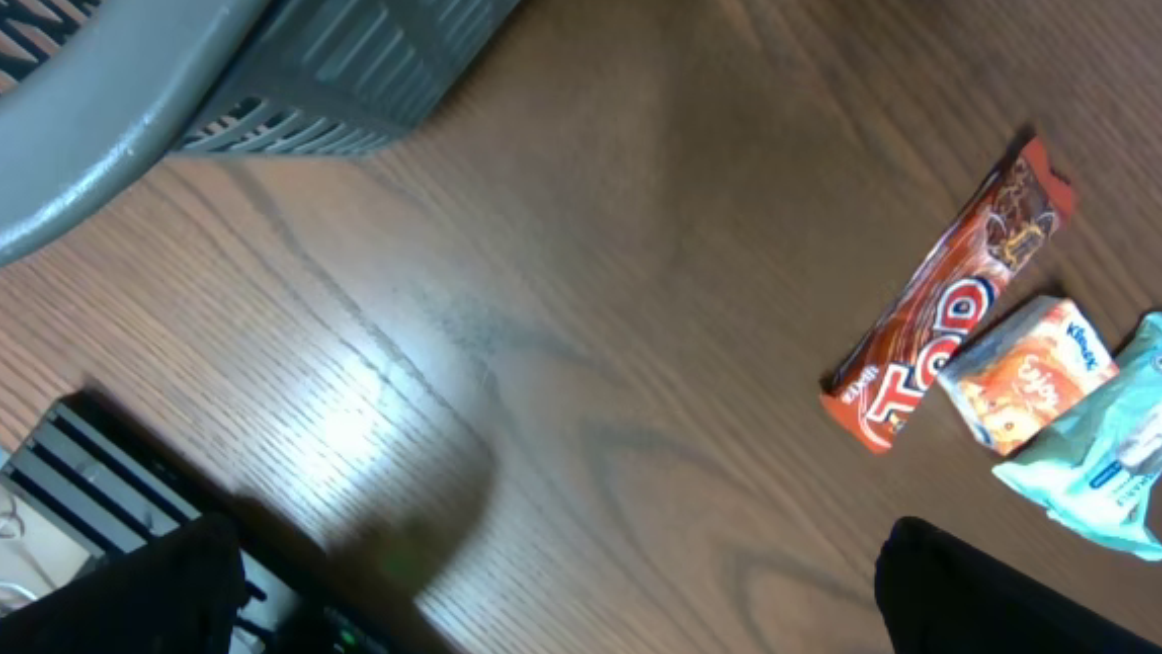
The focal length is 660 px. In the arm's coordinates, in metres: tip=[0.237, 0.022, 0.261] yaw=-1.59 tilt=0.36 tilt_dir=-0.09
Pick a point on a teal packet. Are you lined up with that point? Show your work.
Teal packet: pixel (1094, 460)
Going straight down, the gripper lands at: (542, 333)
Offset right in the image: about 0.285 m
Offset up in the image: about -0.058 m
Image right, in the arm's axes = (cos(yaw), sin(yaw)) = (cos(-1.59), sin(-1.59)) = (-0.019, -1.000)
Image up, in the arm's axes = (-sin(yaw), cos(yaw)) = (1.000, -0.019)
Move = offset right * image right + offset up * image up = 0.285 * (-0.019, -1.000) + (-0.058) * (1.000, -0.019) = (-0.063, -0.284) m
Goal = tip + move = (0.237, 0.022) + (-0.063, -0.284) = (0.174, -0.262) m
Distance to move = sqrt((-0.063)^2 + (-0.284)^2) = 0.291 m
Lined up (within 0.02 m)? 0.291 >= 0.02, so no
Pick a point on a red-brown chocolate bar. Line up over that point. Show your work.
Red-brown chocolate bar: pixel (1019, 209)
Going straight down, the gripper lands at: (542, 333)
Offset right in the image: about 0.245 m
Offset up in the image: about 0.071 m
Image right, in the arm's axes = (cos(yaw), sin(yaw)) = (cos(-1.59), sin(-1.59)) = (-0.019, -1.000)
Image up, in the arm's axes = (-sin(yaw), cos(yaw)) = (1.000, -0.019)
Move = offset right * image right + offset up * image up = 0.245 * (-0.019, -1.000) + 0.071 * (1.000, -0.019) = (0.066, -0.246) m
Goal = tip + move = (0.237, 0.022) + (0.066, -0.246) = (0.303, -0.224) m
Distance to move = sqrt(0.066^2 + (-0.246)^2) = 0.255 m
Lined up already (within 0.02 m)? 0.255 >= 0.02, so no
